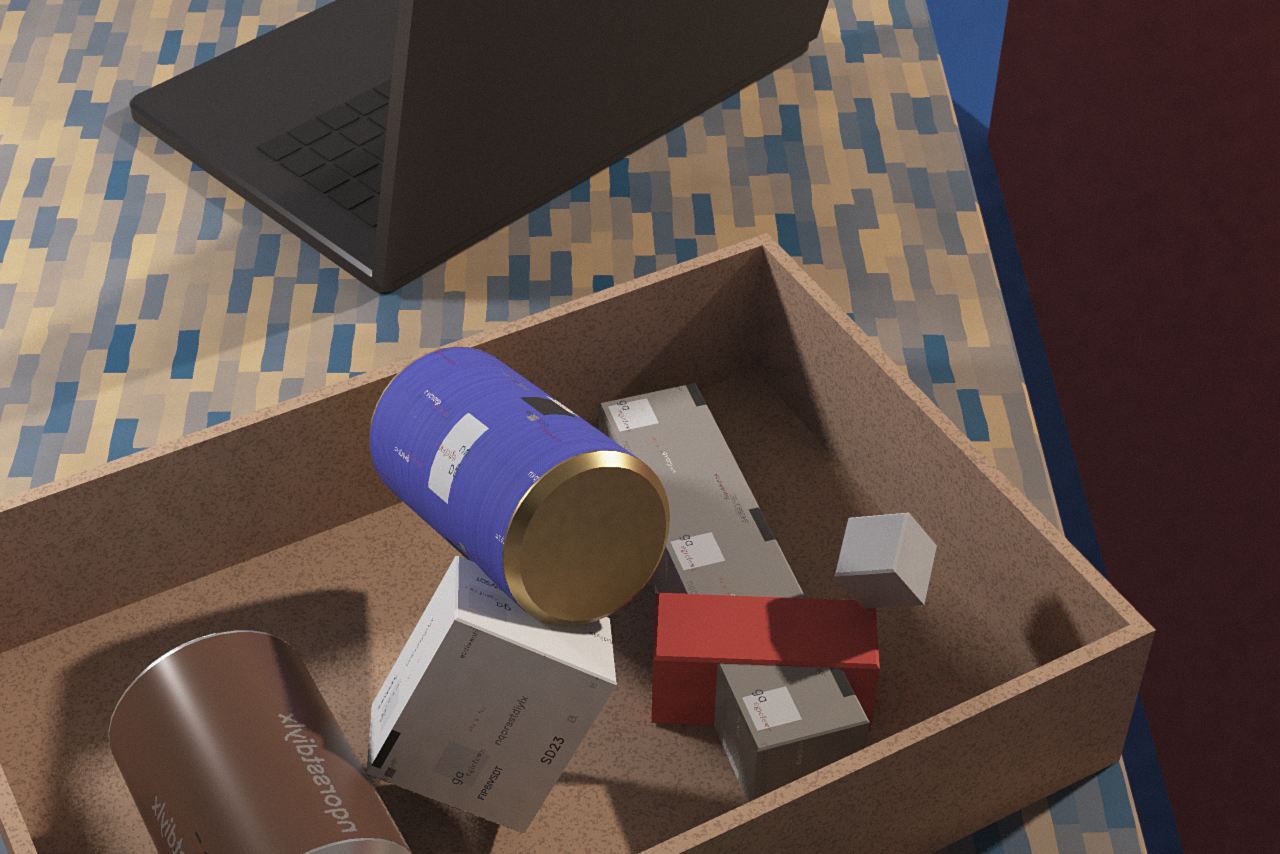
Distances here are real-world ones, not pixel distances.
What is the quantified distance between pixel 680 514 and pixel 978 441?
164mm

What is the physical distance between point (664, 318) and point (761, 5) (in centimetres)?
24.6

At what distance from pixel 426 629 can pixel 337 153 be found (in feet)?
1.27

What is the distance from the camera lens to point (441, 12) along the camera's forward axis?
0.84 metres

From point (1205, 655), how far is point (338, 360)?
3.538ft

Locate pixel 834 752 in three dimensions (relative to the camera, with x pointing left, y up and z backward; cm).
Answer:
(-7.1, -11.8, -73.9)

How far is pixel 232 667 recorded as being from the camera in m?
0.70

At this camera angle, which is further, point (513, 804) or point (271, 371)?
point (271, 371)

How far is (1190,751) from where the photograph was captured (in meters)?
1.83

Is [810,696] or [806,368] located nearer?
[810,696]

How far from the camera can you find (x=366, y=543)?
84.7cm

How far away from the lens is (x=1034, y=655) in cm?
78.9

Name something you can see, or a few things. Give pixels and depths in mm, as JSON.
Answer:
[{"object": "box", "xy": [488, 701], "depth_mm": 700}, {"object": "block", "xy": [886, 561], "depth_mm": 744}]

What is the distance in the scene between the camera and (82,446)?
35.12 inches

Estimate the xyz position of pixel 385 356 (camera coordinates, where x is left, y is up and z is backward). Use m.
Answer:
(0.117, 0.032, -0.937)

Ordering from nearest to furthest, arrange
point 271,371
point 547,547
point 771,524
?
point 547,547
point 771,524
point 271,371

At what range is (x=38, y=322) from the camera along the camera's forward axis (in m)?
0.95

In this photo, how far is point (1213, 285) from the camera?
173.6cm
